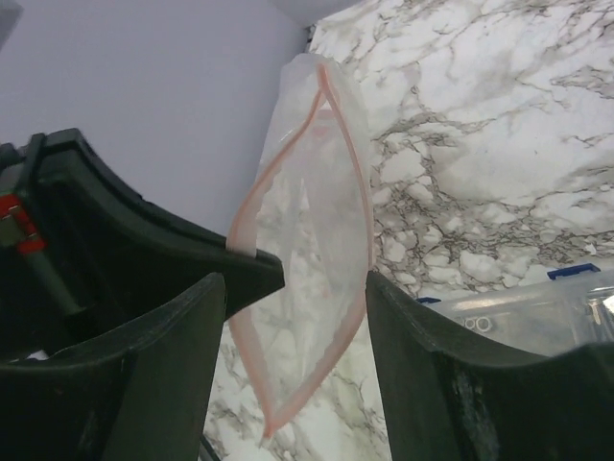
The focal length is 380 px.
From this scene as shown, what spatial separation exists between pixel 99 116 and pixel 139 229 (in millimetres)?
461

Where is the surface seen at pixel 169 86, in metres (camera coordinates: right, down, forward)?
(-0.212, -0.220, 0.565)

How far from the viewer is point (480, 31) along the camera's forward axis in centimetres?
39.0

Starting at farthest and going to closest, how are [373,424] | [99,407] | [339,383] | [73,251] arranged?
[339,383] > [373,424] > [73,251] > [99,407]

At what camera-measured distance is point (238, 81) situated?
0.63 metres

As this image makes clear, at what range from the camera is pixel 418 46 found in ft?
1.47

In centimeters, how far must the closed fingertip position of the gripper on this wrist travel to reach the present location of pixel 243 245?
5.1

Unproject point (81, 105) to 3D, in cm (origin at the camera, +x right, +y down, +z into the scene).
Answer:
(-30.7, -17.1, 50.1)

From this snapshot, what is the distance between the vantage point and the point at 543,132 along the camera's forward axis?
0.32m

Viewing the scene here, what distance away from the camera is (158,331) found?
0.09m

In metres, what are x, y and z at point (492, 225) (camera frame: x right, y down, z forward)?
(0.162, -0.006, 0.332)

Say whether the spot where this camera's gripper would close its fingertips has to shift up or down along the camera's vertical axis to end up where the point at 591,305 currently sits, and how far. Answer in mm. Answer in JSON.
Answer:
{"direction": "down", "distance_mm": 31}

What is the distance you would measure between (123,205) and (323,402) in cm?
35.4

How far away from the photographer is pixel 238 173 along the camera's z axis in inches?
25.80

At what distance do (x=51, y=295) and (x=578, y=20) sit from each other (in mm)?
425

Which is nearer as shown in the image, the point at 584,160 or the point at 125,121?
the point at 584,160

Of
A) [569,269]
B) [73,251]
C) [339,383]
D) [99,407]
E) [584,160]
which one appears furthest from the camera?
[339,383]

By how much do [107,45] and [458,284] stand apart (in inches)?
21.12

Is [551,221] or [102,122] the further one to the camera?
[102,122]

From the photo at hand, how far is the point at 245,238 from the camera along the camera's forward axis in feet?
0.62

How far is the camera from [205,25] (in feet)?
1.92

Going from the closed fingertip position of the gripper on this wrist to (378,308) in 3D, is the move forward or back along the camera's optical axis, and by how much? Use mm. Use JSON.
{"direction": "back", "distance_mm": 31}

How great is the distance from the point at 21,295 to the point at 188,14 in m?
0.57

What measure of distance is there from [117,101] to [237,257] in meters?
0.46

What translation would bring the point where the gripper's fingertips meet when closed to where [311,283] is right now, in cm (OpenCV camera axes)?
(0.8, 4.6, 33.3)

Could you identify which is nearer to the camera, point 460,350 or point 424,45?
point 460,350

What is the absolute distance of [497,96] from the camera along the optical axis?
0.36 meters
